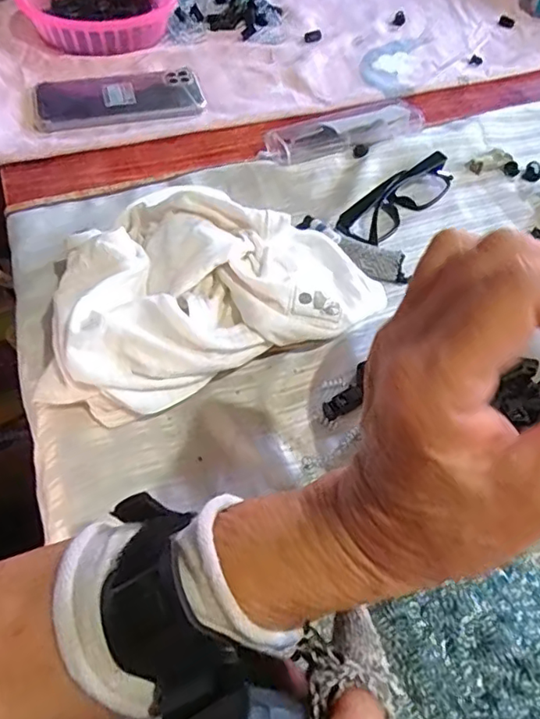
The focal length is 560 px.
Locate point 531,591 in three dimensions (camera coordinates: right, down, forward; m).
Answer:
(0.135, 0.118, 0.298)

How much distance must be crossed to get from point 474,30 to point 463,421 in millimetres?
762

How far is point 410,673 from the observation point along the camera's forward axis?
285mm

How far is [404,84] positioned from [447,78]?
0.06 meters

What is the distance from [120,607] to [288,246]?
0.909ft

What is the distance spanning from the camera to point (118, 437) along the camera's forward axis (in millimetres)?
351

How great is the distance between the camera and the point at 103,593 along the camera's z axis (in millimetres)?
211

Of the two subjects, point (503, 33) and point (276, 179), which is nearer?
point (276, 179)

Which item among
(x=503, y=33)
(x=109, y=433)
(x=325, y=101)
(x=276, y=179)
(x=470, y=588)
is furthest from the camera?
(x=503, y=33)

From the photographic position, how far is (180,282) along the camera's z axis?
0.37m

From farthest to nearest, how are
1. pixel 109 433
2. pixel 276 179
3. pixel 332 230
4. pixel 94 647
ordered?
pixel 276 179 > pixel 332 230 > pixel 109 433 > pixel 94 647

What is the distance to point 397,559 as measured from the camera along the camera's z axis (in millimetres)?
184

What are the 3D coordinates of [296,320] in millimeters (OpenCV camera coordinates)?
(18, -27, 367)

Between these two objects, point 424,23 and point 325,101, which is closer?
point 325,101

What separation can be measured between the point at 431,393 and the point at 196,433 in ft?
0.76

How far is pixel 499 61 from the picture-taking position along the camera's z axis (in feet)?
2.18

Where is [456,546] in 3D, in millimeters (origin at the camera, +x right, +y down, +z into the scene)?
(55, 54, 170)

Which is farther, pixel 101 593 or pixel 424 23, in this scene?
pixel 424 23

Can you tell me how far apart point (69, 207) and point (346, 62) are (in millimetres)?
389

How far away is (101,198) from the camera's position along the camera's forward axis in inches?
19.72

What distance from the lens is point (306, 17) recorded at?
0.74 m

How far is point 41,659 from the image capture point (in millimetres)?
212
